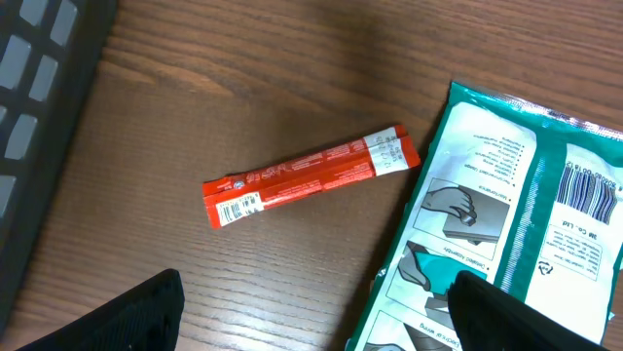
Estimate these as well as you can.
Input: how far do I still have to push forward to be even with the red stick packet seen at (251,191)
Answer in cm. Just the number.
Output: 12.6
Input: If we only count the gripper's forward direction, how far is the barcode seen at (587,191) from the fingertips (cm)? Just the number.
Output: 10.7
Input: Exercise: find the lateral displacement from the fingertips to the red stick packet. Answer in cm. Just the number. Positive means left.
Output: +4.3
Input: how much left or right till im lined up with the barcode seen at (587,191)
Answer in cm. Just the number. Count left as positive.
Output: -17.8
